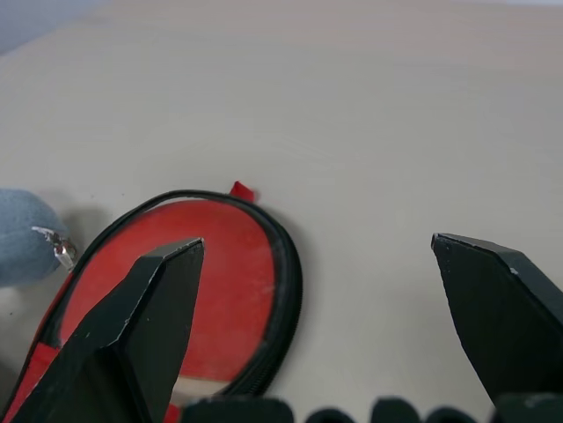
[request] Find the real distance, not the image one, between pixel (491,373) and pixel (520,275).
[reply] 0.9in
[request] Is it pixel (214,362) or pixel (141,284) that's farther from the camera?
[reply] pixel (214,362)
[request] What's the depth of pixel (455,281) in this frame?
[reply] 3.6in
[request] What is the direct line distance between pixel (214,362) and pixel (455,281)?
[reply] 6.6in
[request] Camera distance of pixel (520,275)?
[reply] 2.7in
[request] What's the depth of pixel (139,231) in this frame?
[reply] 11.1in
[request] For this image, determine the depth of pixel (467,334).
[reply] 3.3in
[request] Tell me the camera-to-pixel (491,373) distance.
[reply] 2.9in
